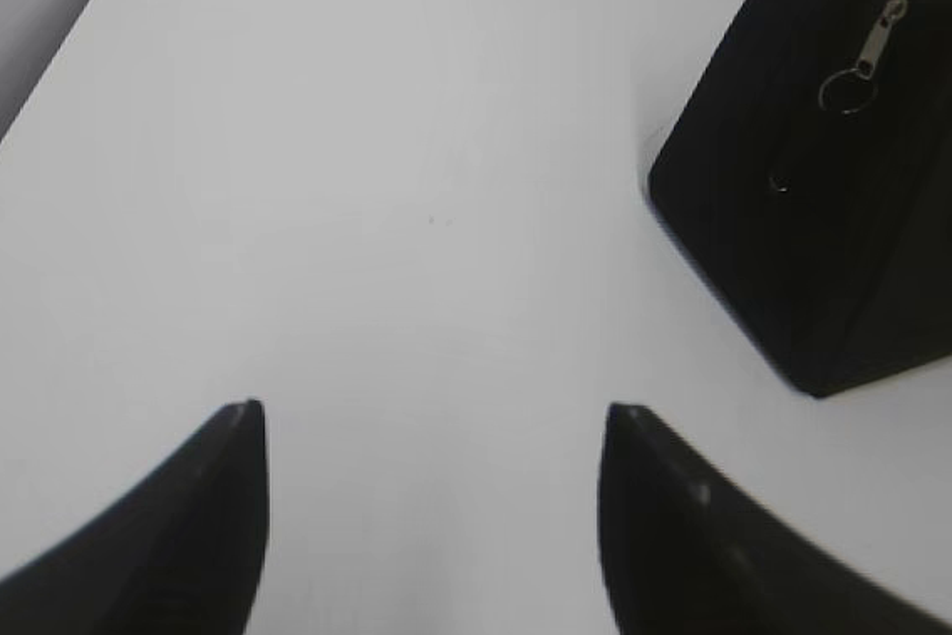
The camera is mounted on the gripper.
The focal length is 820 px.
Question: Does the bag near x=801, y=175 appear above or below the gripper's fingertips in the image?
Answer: above

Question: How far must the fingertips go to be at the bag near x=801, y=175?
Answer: 30.0 cm

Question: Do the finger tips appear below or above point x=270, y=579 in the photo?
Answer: above

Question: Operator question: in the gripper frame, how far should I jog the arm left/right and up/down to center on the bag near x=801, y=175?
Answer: 16.3 cm right, then 2.4 cm down

